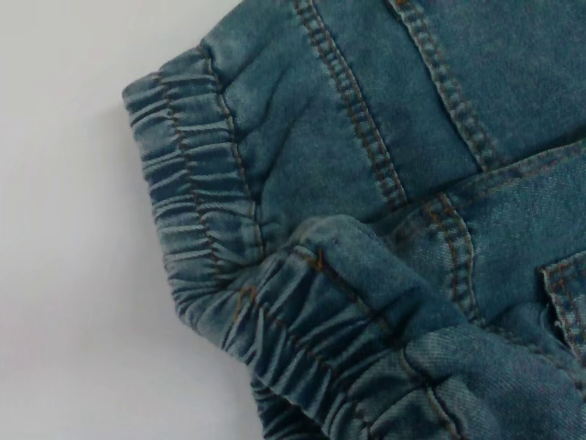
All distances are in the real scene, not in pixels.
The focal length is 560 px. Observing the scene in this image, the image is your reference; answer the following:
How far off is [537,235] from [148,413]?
0.565 feet

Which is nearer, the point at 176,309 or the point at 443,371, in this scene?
the point at 443,371

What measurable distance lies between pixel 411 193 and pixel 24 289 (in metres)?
0.175

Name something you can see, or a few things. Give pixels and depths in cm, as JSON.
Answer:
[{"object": "gathered waist", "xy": [198, 212], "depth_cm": 24.1}]

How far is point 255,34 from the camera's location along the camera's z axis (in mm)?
249

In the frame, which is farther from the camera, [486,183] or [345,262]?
[486,183]

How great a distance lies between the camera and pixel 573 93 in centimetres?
24.1

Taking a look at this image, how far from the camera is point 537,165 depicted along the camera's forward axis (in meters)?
0.227

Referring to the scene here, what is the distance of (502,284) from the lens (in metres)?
0.220

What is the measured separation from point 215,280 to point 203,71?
0.303 ft

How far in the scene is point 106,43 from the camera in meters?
0.276

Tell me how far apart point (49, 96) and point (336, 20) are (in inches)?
5.56

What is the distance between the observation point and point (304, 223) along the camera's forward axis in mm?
231

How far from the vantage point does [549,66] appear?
9.64 inches

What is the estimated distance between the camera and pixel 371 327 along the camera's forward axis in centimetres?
18.0

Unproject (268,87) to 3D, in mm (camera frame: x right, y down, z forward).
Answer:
(-8, -60, 247)

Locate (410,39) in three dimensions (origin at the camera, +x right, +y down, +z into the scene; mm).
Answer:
(55, -81, 248)
